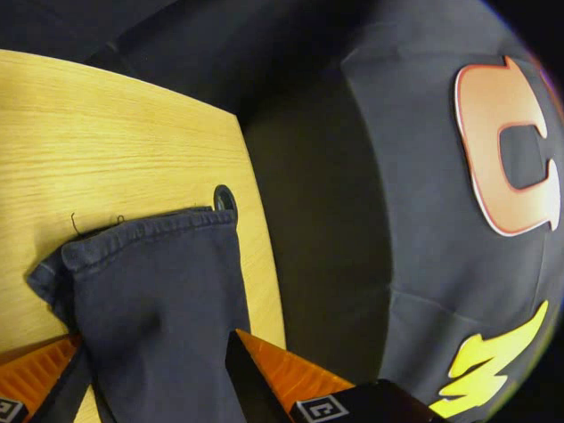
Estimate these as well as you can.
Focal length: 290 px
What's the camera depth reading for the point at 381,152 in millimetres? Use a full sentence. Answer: From the viewpoint of this photo, the point at 381,152 is 324 mm away.
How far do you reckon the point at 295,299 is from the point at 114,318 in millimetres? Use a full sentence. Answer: In the real scene, the point at 295,299 and the point at 114,318 are separated by 319 mm, point to point.
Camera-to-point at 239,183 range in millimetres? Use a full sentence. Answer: The range from the camera to the point at 239,183 is 343 mm.
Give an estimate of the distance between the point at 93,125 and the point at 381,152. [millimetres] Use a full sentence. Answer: The point at 93,125 and the point at 381,152 sit about 302 mm from each other.
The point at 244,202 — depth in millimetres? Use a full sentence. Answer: In camera coordinates, the point at 244,202 has a depth of 346 mm.
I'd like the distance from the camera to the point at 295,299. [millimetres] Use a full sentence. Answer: From the viewpoint of this photo, the point at 295,299 is 407 mm away.
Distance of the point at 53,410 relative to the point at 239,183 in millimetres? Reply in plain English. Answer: Straight-line distance, the point at 239,183 to the point at 53,410: 318 mm.
